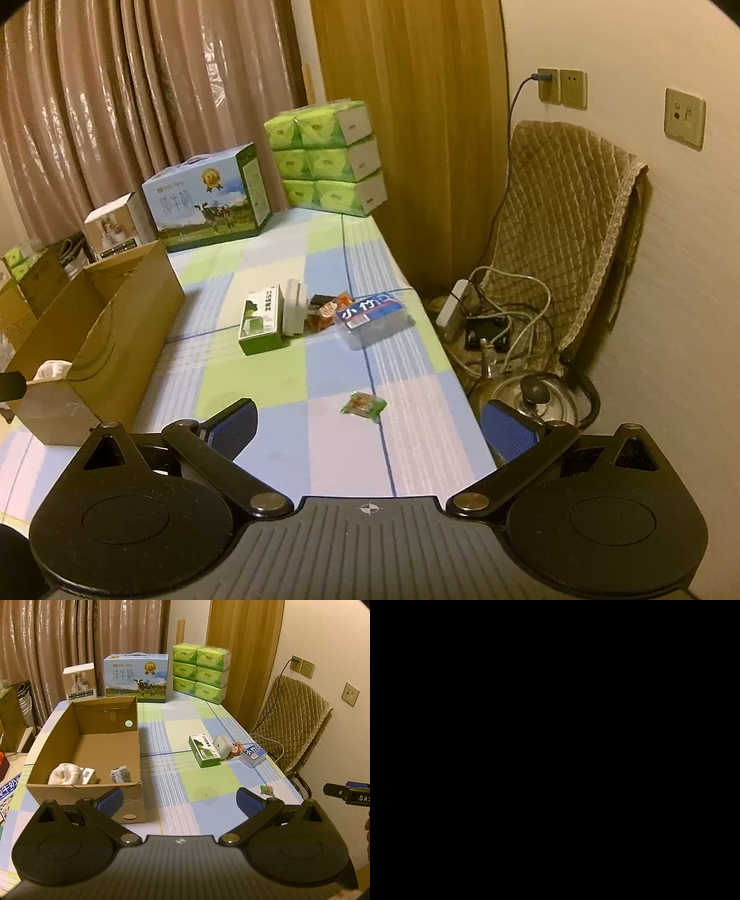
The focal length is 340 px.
The range from the camera to the cardboard box @ 115,322 is 37.4 cm.
The small green snack packet @ 364,405 lies at roughly 36.5 cm from the camera.
The point at 514,125 has a depth from the camera of 80.7 cm.
Along the camera's viewing axis, the point at 578,264 is 62.7 cm out.
When the point at 332,233 and the point at 130,176 are compared by camera distance, the farther is the point at 130,176.
As the crow flies, the point at 268,320 to the point at 130,176 is 153.9 cm.
The range from the camera to the point at 268,320 is 46.2 cm.
In camera coordinates, the point at 627,350 has a depth of 62.2 cm.
